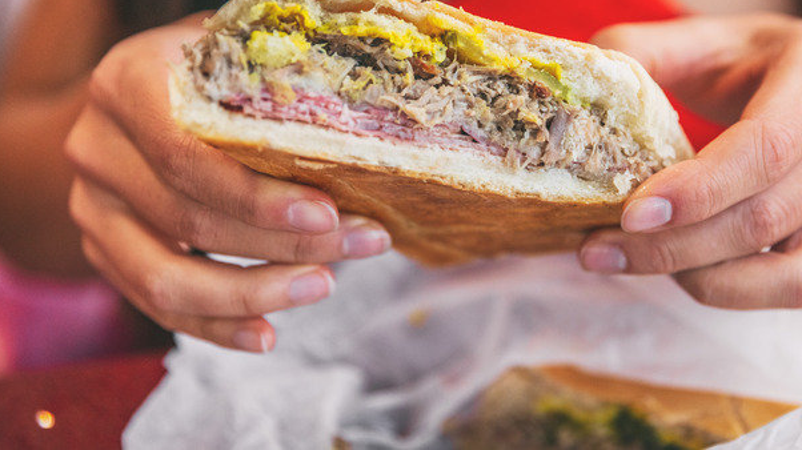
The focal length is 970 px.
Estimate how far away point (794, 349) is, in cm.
37.5
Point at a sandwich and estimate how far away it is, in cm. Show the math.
Location: (426, 115)
Edges: (179, 63), (690, 155)
Apparent size = √((690 - 179)² + (155 - 63)²) = 519 px
Real size ≈ 14.5 cm
Depth = focal length · real size / apparent size = 970 · 14.5 / 519 = 27.1 cm
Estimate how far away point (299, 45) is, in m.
0.26
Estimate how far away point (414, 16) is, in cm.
26.3
